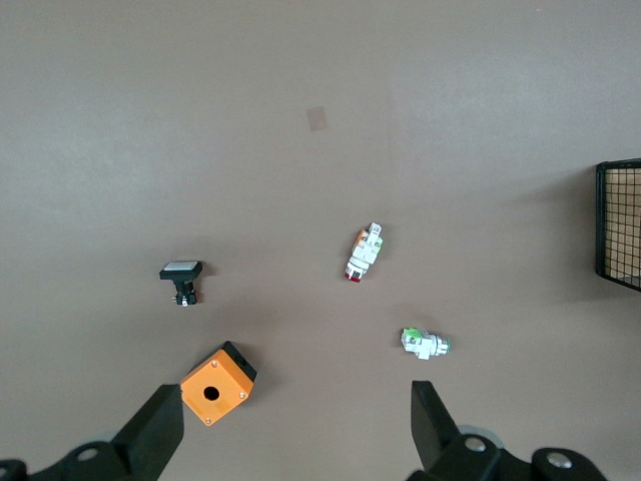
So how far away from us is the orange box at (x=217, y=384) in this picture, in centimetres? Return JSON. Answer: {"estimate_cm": 52.3}
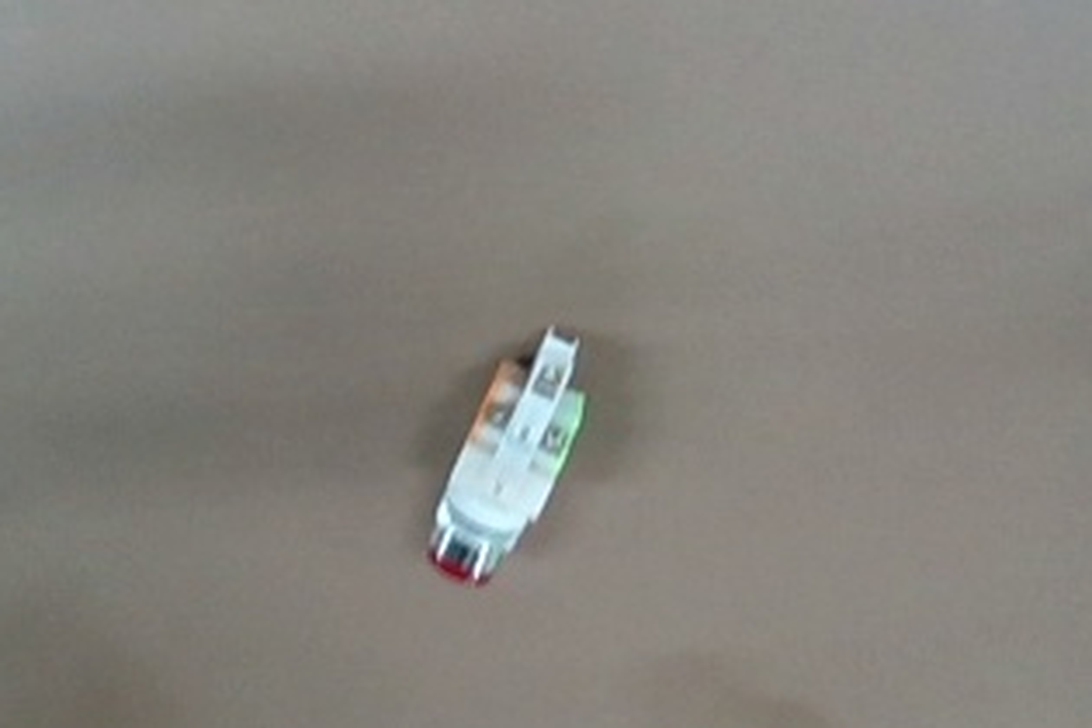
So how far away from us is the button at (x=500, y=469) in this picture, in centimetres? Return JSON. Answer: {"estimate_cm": 41.2}
